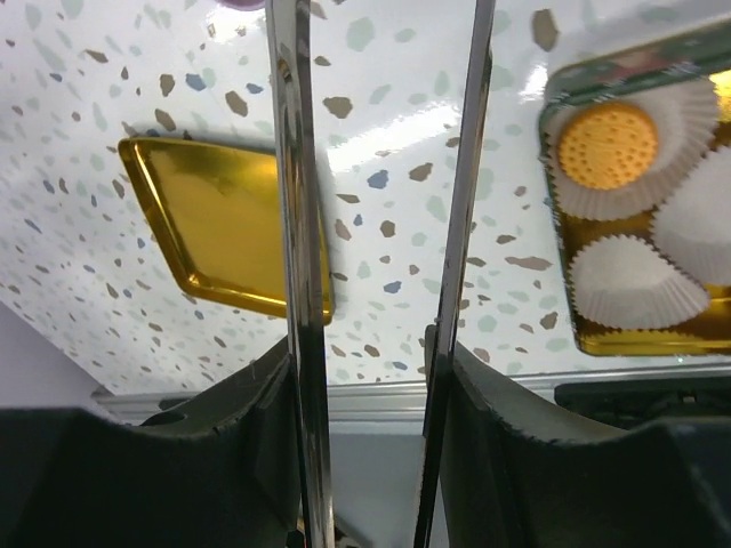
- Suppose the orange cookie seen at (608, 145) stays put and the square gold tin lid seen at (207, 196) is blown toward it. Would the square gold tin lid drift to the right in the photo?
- Yes.
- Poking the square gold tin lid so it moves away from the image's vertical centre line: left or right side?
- Right.
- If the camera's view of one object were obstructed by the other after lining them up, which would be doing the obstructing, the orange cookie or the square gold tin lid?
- The orange cookie.
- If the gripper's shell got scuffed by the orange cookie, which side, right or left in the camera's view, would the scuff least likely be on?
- Left.
